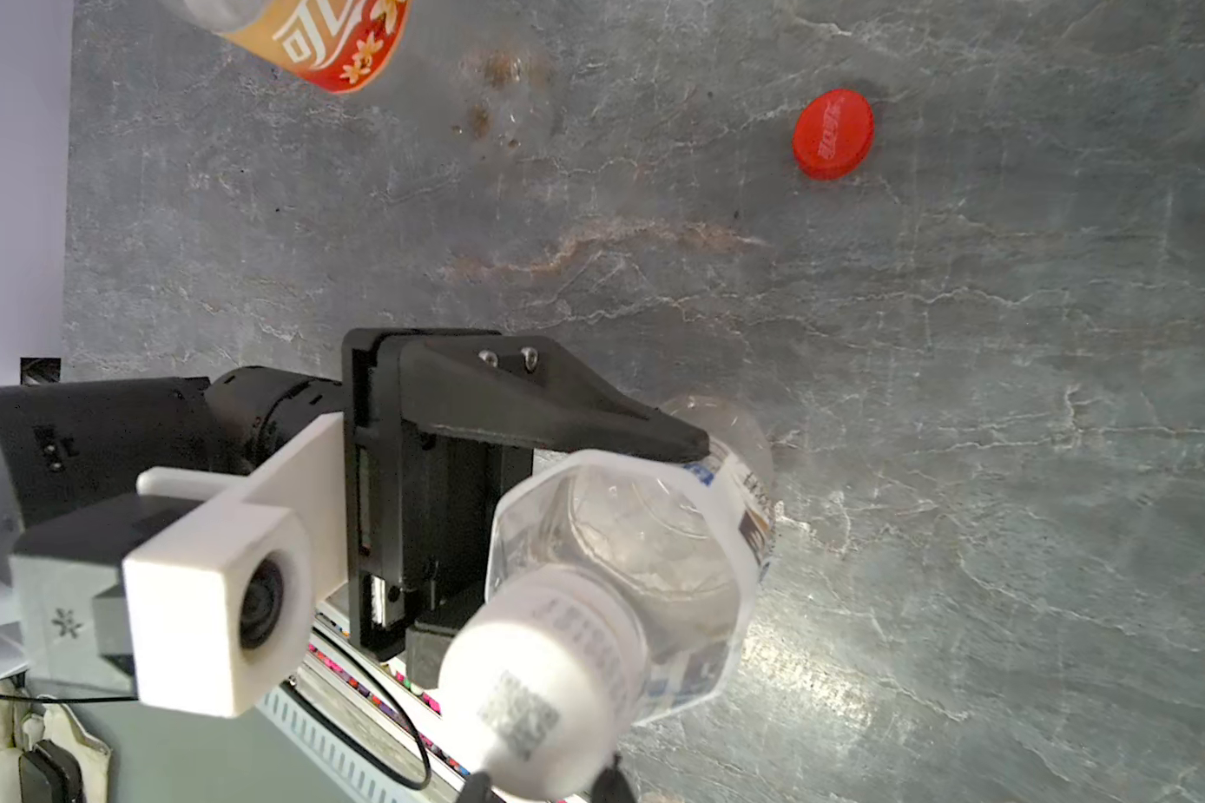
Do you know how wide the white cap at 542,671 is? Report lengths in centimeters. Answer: 3.0 centimetres
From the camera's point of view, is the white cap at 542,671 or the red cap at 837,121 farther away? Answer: the red cap
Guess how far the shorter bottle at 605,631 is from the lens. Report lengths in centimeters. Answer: 9.6 centimetres
